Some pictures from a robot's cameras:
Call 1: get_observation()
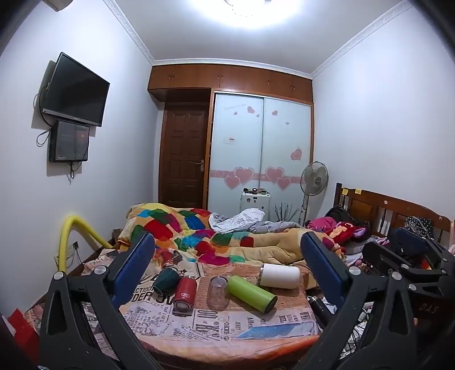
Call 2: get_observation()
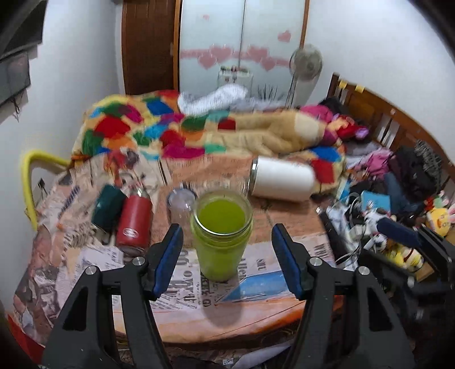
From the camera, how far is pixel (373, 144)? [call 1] 111.7 cm
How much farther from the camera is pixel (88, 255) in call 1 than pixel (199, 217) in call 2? 96.3 cm
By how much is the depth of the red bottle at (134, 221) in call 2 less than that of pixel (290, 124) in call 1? 205.3 cm
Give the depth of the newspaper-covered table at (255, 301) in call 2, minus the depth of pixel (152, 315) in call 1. -11.8 cm
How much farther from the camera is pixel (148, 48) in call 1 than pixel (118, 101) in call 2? 95.1 cm
